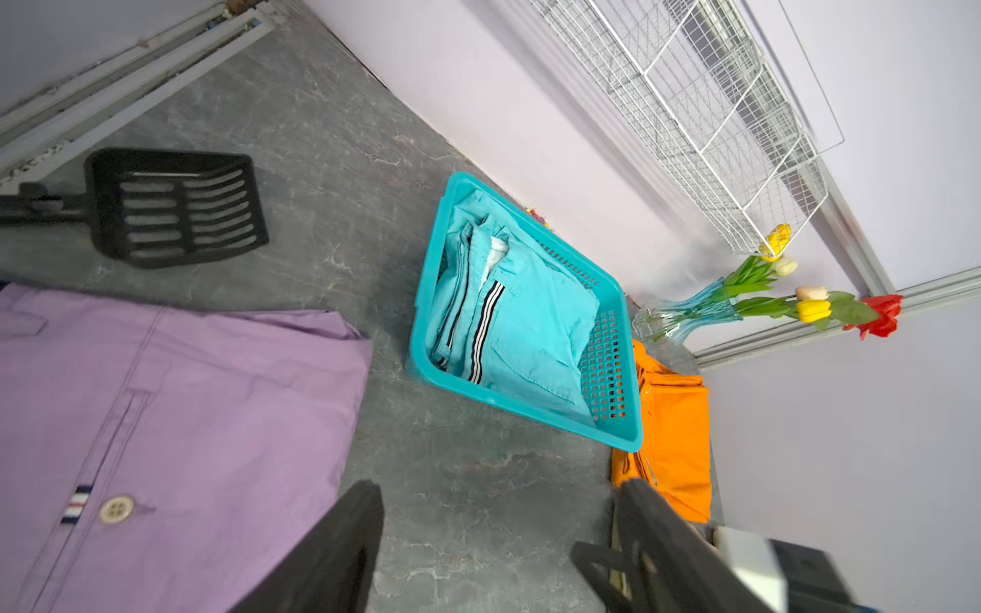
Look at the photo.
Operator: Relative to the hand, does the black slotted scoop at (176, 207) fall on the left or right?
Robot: Pretty sure it's left.
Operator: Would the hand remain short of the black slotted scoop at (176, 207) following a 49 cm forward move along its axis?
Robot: No
